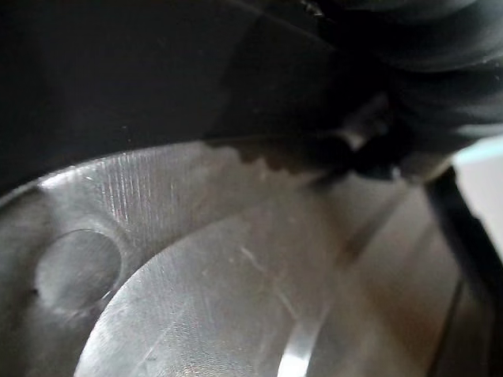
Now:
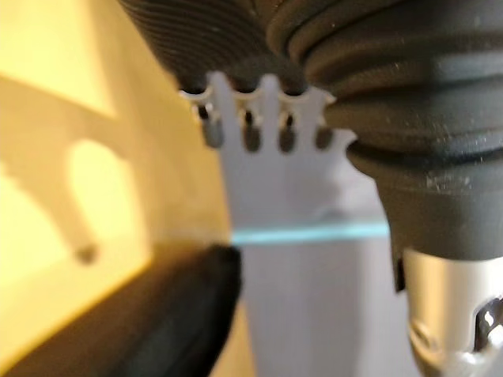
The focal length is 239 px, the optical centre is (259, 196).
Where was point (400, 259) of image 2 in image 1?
on the gripper
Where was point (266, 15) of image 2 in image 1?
moved
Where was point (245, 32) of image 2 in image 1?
moved
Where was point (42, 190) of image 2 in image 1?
out of view
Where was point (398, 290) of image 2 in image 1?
on the gripper
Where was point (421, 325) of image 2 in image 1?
moved
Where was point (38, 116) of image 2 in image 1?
out of view
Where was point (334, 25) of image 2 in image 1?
on the gripper
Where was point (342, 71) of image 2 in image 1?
on the gripper
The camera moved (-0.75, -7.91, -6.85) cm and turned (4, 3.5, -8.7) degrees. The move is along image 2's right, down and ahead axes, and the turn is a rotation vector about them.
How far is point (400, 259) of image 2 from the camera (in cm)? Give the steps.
Match in image 1: it moves with the camera, so can't triangulate
Depth: about 7.7 cm
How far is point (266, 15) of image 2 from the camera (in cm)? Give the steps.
Match in image 1: it moved, so can't triangulate
Depth: about 6.4 cm
